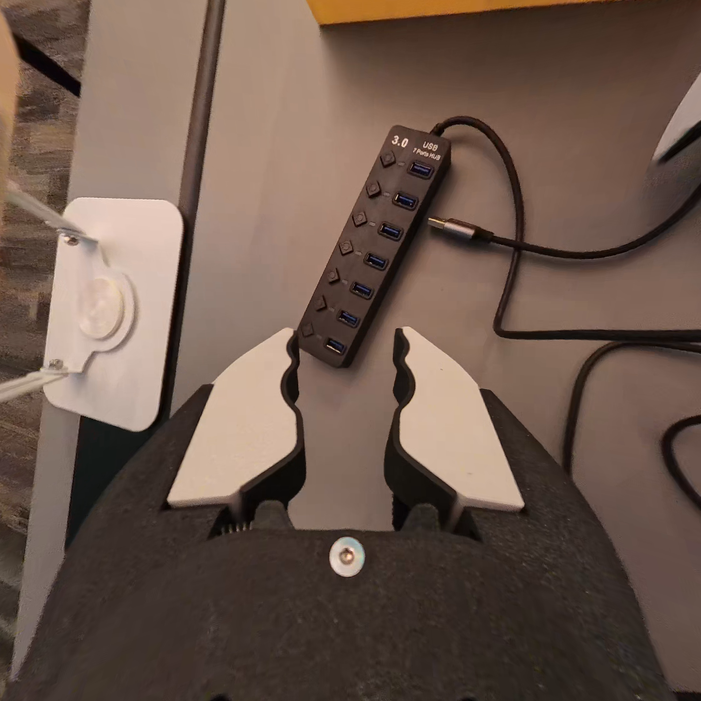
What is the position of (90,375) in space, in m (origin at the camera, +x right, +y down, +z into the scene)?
(-0.272, 0.026, 0.307)

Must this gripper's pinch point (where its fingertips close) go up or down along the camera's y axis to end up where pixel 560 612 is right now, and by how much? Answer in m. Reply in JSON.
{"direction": "down", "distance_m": 0.047}

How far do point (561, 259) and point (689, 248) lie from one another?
6.6cm

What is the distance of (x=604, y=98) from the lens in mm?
188

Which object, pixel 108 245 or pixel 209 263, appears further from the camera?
pixel 108 245

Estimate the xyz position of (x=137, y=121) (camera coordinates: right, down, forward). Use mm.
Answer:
(-214, -230, 296)

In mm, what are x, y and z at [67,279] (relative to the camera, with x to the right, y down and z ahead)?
(-303, -76, 316)

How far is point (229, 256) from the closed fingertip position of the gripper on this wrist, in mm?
180

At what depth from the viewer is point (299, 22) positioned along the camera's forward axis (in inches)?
9.72

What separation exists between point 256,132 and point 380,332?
20.9 cm

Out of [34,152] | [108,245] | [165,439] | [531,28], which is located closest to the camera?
[165,439]

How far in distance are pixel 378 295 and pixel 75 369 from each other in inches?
12.75

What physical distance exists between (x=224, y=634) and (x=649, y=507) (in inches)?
9.87

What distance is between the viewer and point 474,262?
0.21 metres

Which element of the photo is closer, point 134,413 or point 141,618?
point 141,618

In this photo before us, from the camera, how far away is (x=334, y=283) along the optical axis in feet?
0.71

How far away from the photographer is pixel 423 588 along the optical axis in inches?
1.80

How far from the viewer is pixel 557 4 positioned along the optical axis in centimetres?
19.5

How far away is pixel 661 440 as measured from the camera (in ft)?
0.58

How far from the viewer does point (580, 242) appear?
191 mm

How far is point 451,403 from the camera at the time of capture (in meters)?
0.09

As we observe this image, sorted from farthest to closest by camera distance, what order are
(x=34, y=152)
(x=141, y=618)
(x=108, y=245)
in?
(x=34, y=152) > (x=108, y=245) > (x=141, y=618)

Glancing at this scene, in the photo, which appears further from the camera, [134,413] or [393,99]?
[134,413]

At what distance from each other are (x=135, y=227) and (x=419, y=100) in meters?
0.28

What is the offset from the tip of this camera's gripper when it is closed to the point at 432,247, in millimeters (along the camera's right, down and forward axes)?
(62, -67, 73)

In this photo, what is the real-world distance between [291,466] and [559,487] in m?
0.06

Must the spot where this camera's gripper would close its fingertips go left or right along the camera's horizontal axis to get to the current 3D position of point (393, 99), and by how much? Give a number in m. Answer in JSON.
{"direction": "right", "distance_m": 0.034}
